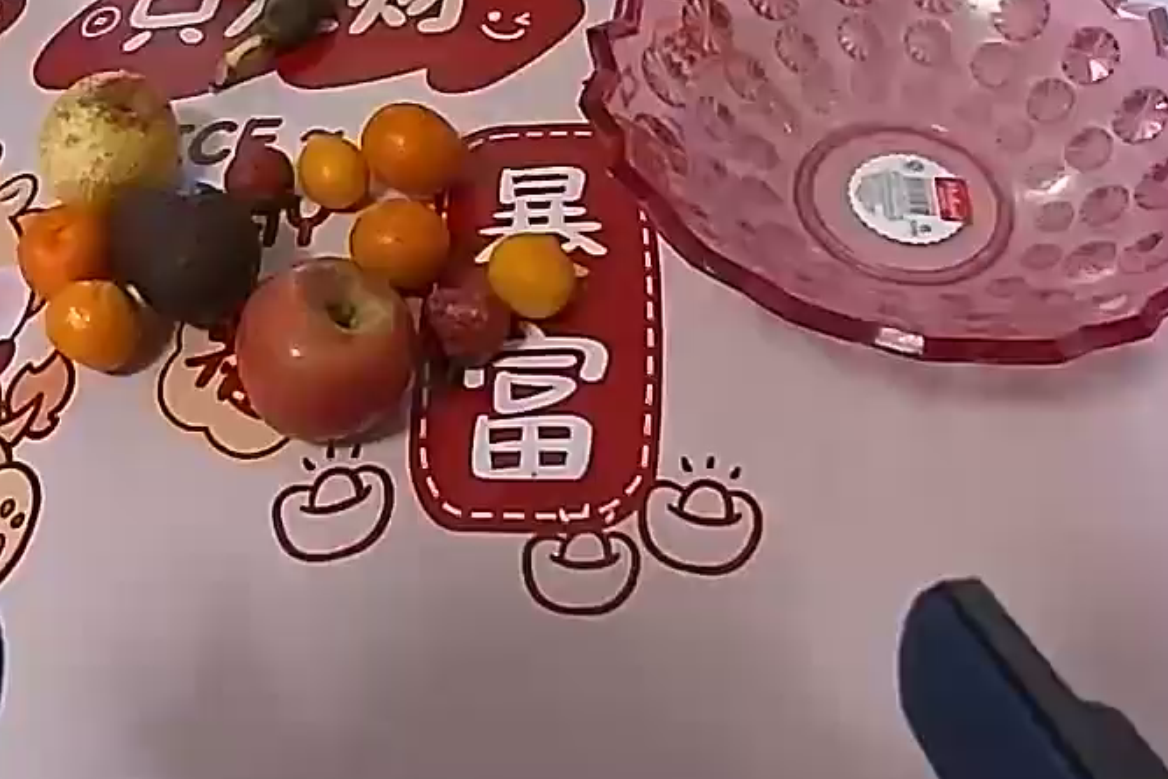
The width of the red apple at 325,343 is 66 mm.
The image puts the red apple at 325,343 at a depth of 370 mm.
